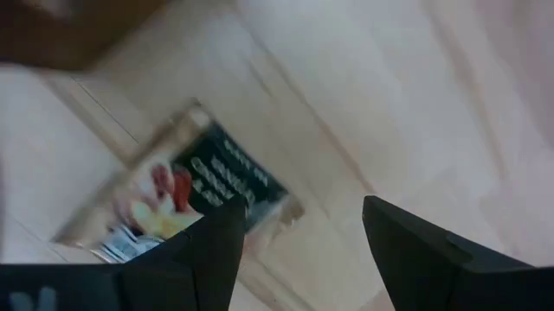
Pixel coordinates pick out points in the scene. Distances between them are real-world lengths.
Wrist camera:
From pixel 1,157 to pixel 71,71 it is 4 centimetres.
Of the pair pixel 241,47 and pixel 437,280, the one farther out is pixel 241,47.
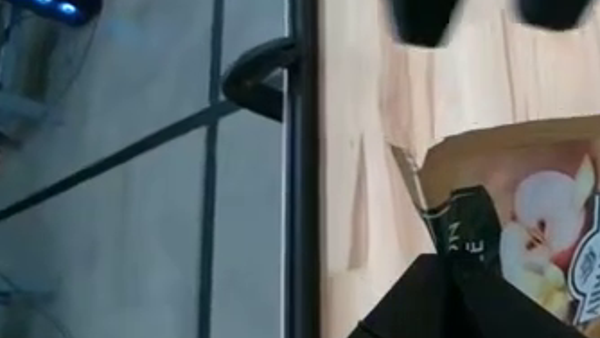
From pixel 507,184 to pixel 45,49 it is 415 centimetres.
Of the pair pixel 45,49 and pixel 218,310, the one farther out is pixel 45,49.
